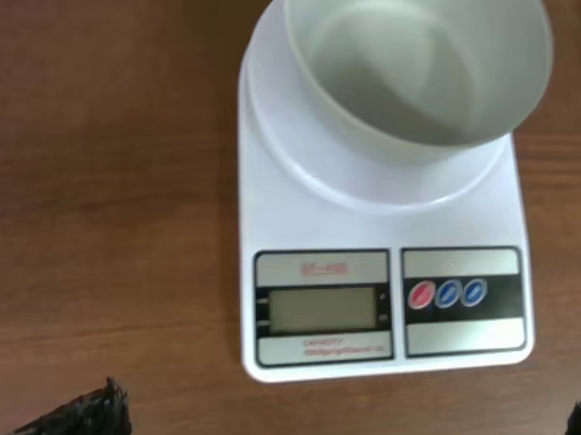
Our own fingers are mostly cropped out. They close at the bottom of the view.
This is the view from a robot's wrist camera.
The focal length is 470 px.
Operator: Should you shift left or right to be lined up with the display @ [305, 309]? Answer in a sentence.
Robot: Relative to the end effector, the display @ [305, 309] falls on the left.
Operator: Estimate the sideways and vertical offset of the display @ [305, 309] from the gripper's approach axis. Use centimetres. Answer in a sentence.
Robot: The alignment correction needed for the display @ [305, 309] in the tool frame is 2.4 centimetres to the left and 5.3 centimetres down.
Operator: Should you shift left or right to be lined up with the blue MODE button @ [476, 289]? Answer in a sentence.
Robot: Relative to the end effector, the blue MODE button @ [476, 289] falls on the right.
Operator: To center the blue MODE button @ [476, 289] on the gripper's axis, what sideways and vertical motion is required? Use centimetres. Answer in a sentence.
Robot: To center the blue MODE button @ [476, 289] on the tool axis, the gripper moves 6.4 centimetres to the right and 5.4 centimetres down.
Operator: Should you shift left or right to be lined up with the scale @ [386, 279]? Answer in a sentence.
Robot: Relative to the end effector, the scale @ [386, 279] falls on the right.
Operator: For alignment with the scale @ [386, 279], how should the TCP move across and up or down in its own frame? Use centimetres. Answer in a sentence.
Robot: The in-plane displacement from the gripper axis to the scale @ [386, 279] amounts to 1.6 centimetres to the right and 4.5 centimetres down.
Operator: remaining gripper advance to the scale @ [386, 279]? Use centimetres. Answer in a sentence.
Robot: Along the tool axis, the scale @ [386, 279] sits beyond the tool tip by 13.9 centimetres.
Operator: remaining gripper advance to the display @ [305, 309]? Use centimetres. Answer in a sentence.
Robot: For the fingertips to be even with the display @ [305, 309], the arm must advance 12.3 centimetres.
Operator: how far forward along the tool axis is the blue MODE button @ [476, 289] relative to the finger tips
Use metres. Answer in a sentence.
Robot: Along the tool axis, the blue MODE button @ [476, 289] sits beyond the tool tip by 0.145 metres.
